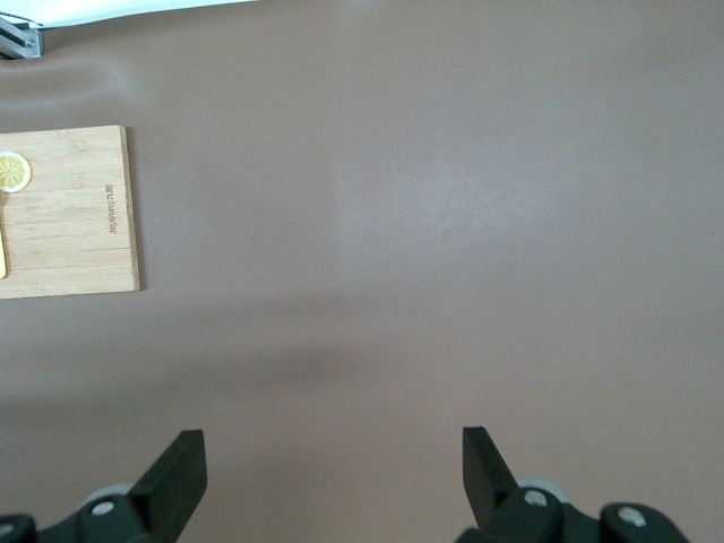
Input: Give me the depth of the spot at (508, 45). Answer in cm. Leave out the unit.
Output: 59.2
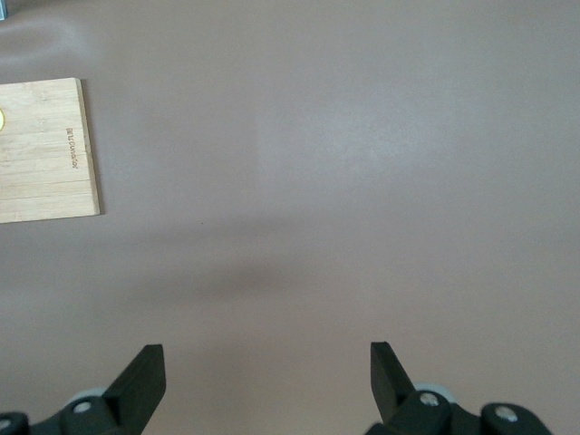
Input: Give me the depth of the spot at (401, 352). Answer in cm. Leave out the unit.
Output: 64.0
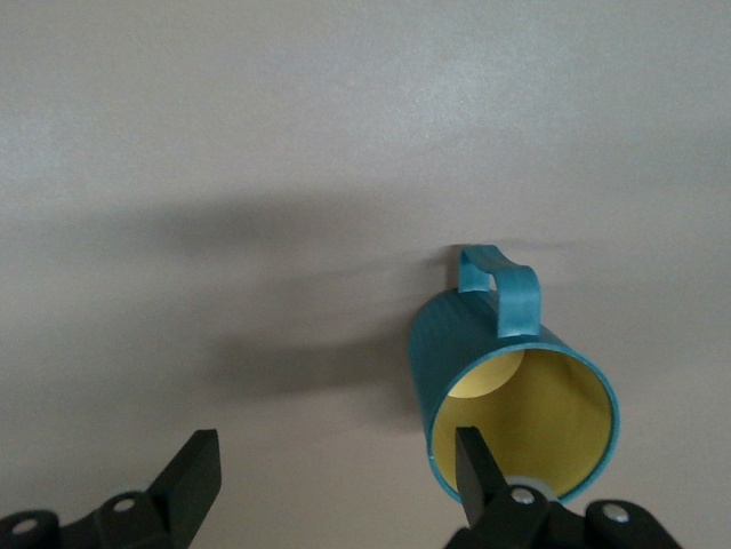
Input: Give me the depth of the spot at (567, 80). Answer in cm. Leave out the unit.
Output: 23.2
